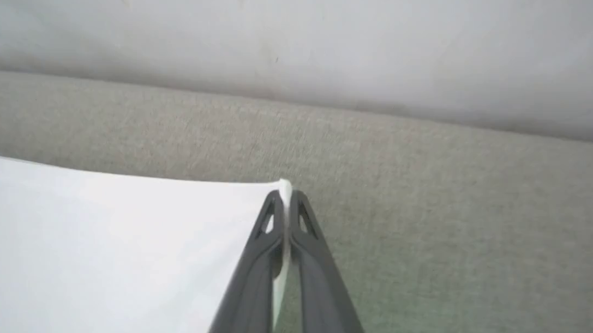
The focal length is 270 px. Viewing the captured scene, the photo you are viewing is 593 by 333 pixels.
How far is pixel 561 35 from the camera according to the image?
0.167m

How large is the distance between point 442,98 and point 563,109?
10.3 cm

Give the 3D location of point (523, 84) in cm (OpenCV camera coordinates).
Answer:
(18.5, -6.7, 21.7)

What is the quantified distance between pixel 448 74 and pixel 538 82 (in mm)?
69

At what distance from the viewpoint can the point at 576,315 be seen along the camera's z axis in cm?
11.9

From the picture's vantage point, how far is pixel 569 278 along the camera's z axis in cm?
12.3

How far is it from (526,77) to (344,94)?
0.146 metres

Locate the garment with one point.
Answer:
(93,252)

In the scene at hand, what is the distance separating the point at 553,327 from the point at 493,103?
196mm

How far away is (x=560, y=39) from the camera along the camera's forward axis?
17.0 centimetres

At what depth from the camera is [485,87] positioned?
0.230 metres

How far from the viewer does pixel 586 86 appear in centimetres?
20.6

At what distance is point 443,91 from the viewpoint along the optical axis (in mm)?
244

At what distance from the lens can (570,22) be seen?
0.157m

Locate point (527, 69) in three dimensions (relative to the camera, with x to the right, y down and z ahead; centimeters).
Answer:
(17.4, -7.3, 20.1)
